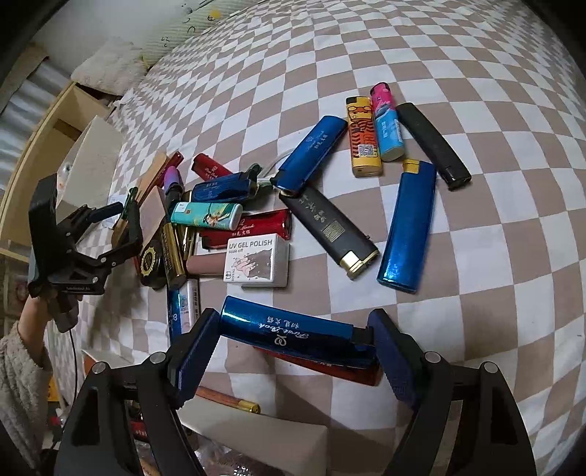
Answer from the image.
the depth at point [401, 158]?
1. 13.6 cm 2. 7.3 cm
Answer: 1
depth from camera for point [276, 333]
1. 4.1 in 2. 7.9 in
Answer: 1
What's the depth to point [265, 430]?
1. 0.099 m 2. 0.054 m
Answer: 1
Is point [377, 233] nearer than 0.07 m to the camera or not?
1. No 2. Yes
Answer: 1
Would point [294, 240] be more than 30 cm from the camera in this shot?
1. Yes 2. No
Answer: 2
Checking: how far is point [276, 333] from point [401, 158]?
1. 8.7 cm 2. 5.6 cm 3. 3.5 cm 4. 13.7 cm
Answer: 4
